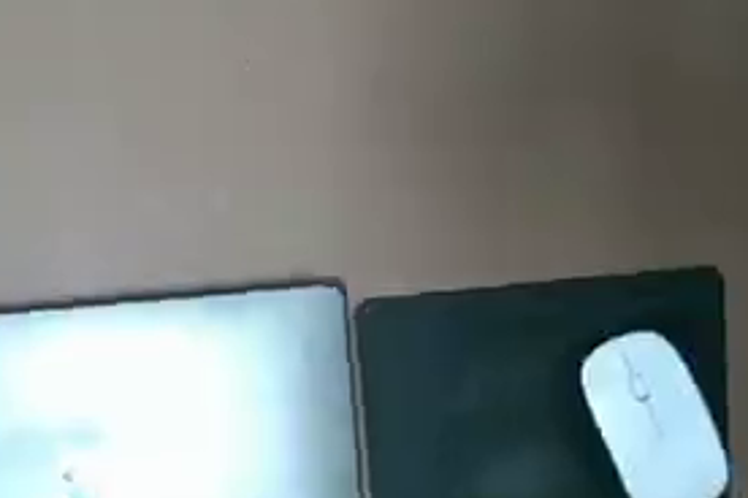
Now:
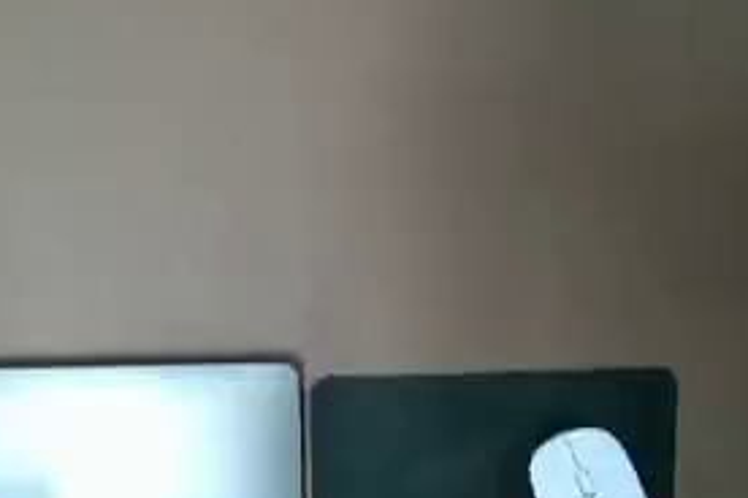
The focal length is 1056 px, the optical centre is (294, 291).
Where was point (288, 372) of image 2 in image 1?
[333, 294]
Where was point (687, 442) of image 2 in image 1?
[736, 340]
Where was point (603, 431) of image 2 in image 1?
[653, 333]
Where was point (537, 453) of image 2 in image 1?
[589, 359]
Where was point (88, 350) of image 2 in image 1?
[127, 287]
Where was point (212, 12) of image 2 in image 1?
out of view
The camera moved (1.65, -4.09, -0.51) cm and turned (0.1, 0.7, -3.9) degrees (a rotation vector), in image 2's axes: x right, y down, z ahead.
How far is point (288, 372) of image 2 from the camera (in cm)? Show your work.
Same point in image 1: (333, 294)
Lens distortion: small
Corrected for the turn = (333, 294) rotated by (-0.1, -0.7, 3.9) degrees = (320, 298)
Shift in y = 298 - 372 = -74 px
Pixels from centre = 298 - 291 = 7 px
Depth = (focal length * move down - pixels from centre * move ahead) / shift = (1056 * (-4.09) - 7 * (-0.51)) / (-74) = (-4319.04 - (-3.57)) / (-74) = -4315.47 / (-74) = 58.3 cm
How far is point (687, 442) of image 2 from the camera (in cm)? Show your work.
Same point in image 1: (736, 340)
Lens distortion: small
Corrected for the turn = (736, 340) rotated by (-0.1, -0.7, 3.9) degrees = (717, 371)
Shift in y = 371 - 442 = -71 px
Pixels from centre = 371 - 291 = 80 px
Depth = (focal length * move down - pixels from centre * move ahead) / shift = (1056 * (-4.09) - 80 * (-0.51)) / (-71) = (-4319.04 - (-40.8)) / (-71) = -4278.24 / (-71) = 60.3 cm
